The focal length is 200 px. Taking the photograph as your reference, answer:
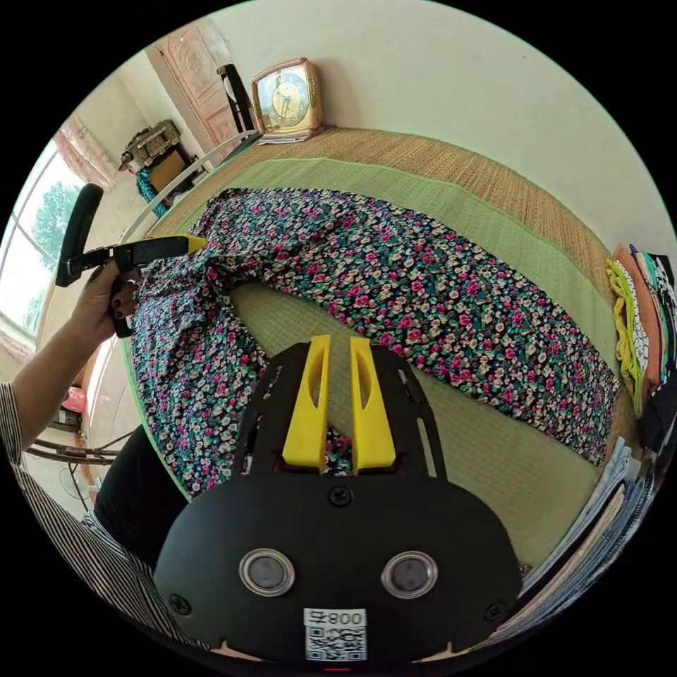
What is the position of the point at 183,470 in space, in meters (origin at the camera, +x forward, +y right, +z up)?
(0.184, -0.209, -0.165)

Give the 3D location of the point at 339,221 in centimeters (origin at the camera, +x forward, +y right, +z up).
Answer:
(25.6, 0.0, 17.9)

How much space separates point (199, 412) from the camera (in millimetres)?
210

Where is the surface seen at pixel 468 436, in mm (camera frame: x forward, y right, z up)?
(159, 127, -89)

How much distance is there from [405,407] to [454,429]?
0.440ft

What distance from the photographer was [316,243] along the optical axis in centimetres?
25.3

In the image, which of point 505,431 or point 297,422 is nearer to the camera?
point 297,422

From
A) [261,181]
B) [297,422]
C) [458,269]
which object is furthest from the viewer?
[261,181]

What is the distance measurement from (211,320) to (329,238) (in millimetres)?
209

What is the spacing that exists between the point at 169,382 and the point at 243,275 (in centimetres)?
19.7

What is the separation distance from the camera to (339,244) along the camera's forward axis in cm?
24.7

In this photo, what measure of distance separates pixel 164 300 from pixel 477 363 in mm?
501

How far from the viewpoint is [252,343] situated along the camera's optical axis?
0.754 feet

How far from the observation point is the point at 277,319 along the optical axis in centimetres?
23.8

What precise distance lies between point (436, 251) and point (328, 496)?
0.271 m

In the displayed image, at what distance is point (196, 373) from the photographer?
0.230m

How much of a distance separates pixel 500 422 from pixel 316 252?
0.297 meters

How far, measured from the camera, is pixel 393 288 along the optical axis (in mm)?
212

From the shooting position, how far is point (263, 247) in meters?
0.278

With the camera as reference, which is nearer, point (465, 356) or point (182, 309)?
point (465, 356)

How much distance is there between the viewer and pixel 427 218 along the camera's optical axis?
233mm

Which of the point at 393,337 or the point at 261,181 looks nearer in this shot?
the point at 393,337

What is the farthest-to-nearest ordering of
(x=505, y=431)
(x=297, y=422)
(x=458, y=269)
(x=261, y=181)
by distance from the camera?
(x=261, y=181), (x=458, y=269), (x=505, y=431), (x=297, y=422)
